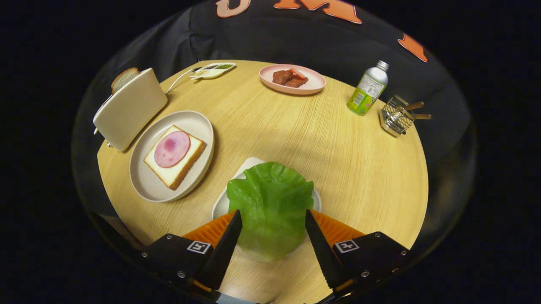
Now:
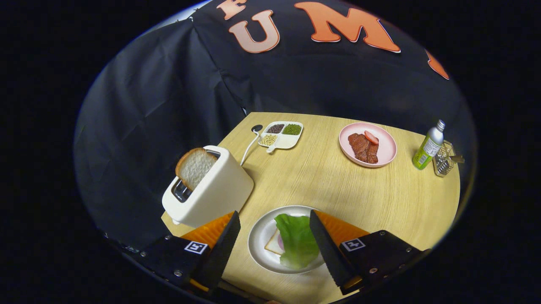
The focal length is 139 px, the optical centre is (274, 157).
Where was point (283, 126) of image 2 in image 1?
[218, 65]
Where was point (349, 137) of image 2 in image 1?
[274, 72]
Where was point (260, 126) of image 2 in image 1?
[200, 68]
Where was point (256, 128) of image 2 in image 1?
[196, 69]
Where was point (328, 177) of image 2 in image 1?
[235, 97]
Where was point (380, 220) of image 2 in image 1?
[285, 142]
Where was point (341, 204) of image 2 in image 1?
[237, 118]
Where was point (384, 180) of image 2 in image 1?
[300, 106]
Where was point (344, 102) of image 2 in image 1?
[288, 53]
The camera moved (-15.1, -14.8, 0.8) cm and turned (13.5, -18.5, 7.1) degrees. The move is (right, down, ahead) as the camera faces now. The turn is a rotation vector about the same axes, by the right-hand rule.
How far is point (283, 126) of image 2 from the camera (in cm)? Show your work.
In image 1: (218, 65)
Lens distortion: too large to triangulate
Depth by eye ≈ 54.1 cm
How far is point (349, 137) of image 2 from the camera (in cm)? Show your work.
In image 1: (274, 72)
Lens distortion: too large to triangulate
Depth by eye ≈ 40.3 cm
